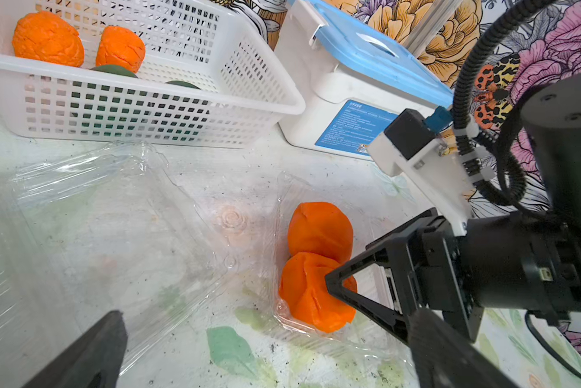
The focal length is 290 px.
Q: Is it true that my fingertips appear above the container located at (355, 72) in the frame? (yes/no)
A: No.
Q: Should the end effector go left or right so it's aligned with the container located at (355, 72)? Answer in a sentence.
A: The lateral correction needed for the container located at (355, 72) is to the right.
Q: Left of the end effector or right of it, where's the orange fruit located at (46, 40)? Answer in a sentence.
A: Relative to my fingers, the orange fruit located at (46, 40) is on my left.
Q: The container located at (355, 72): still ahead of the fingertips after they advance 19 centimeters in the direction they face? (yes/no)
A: Yes.
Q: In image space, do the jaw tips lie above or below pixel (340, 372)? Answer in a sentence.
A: In the image, the jaw tips are above pixel (340, 372).
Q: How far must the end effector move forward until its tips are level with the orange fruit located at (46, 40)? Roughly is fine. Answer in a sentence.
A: The remaining forward travel before the fingers are even with the orange fruit located at (46, 40) is 11 inches.
